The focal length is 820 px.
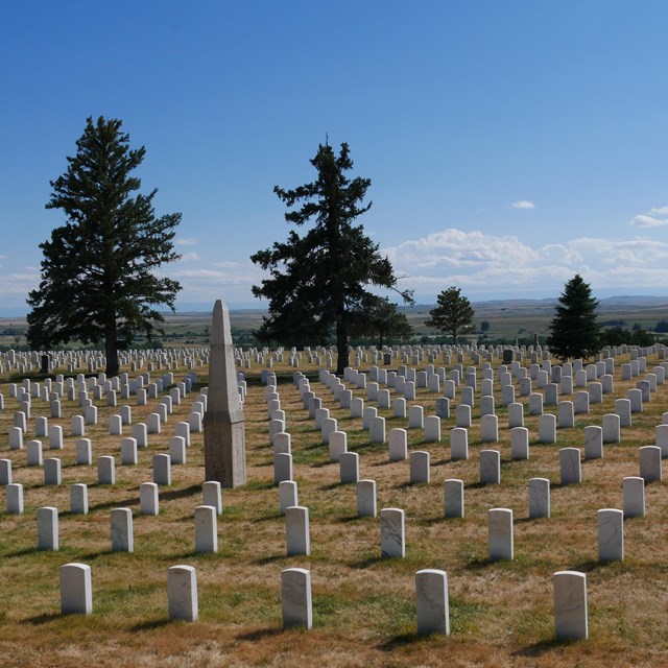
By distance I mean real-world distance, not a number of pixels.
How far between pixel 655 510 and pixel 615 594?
11.0ft

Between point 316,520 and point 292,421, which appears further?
point 292,421

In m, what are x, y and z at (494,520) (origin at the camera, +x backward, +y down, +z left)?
(-9.58, 2.19, -1.88)

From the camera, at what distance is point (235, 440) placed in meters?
14.3

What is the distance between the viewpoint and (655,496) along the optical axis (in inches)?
476

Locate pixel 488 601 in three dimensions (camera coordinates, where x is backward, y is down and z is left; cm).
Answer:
(-834, 274, -158)

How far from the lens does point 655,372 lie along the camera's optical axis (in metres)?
26.7

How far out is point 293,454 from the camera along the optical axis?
17.2 meters

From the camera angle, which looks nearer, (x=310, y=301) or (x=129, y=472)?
(x=129, y=472)

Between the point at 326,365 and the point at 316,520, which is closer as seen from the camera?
the point at 316,520

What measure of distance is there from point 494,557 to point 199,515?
12.0ft

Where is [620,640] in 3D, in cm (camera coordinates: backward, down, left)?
(-723, 271, -254)

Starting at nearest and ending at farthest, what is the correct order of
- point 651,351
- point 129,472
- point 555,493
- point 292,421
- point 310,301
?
point 555,493 < point 129,472 < point 292,421 < point 310,301 < point 651,351

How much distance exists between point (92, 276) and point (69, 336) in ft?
9.90

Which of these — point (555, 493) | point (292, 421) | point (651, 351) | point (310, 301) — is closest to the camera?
point (555, 493)

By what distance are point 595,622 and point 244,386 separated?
66.1 feet

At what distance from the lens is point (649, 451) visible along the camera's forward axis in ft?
42.4

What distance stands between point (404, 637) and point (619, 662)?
186cm

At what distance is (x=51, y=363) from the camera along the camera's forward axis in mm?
44125

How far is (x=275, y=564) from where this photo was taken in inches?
390

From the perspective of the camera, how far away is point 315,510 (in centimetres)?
1238

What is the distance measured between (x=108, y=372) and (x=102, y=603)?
97.9 feet

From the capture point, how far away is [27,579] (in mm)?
9617
